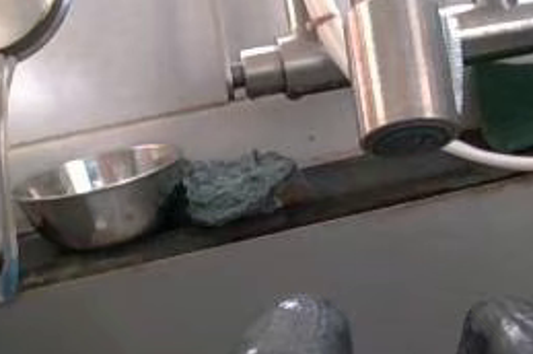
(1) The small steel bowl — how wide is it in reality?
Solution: To grasp the small steel bowl, the gripper must open about 7.5 cm.
